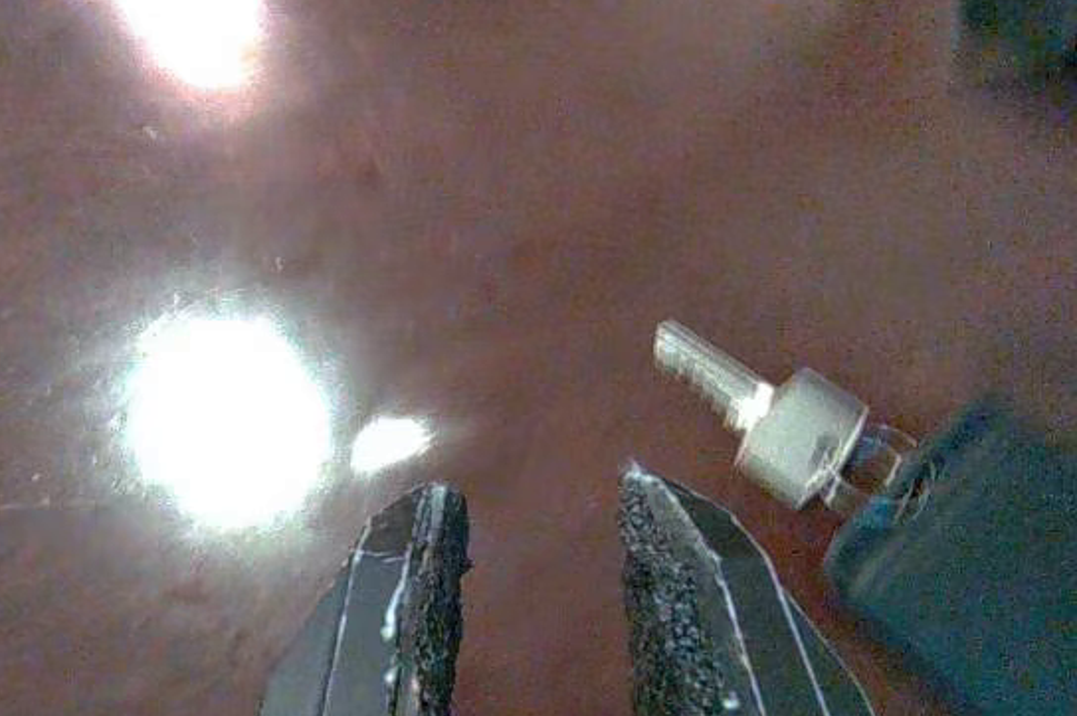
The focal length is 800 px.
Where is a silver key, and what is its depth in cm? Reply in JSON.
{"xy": [802, 426], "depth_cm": 17.9}
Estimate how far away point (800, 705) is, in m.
0.069
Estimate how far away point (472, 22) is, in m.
0.247
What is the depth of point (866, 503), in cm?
17.0
